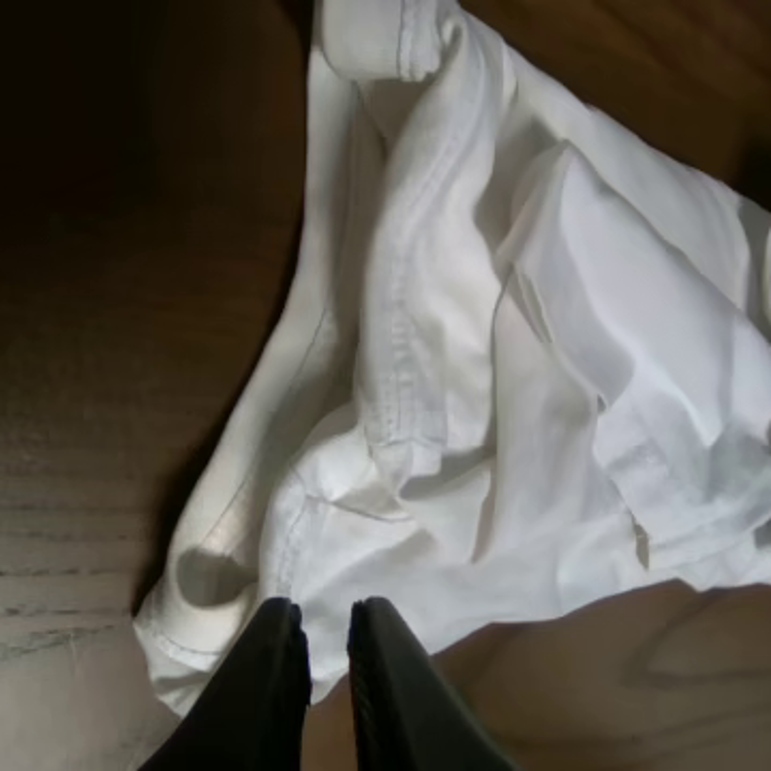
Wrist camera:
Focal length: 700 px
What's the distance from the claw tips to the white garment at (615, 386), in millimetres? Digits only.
122

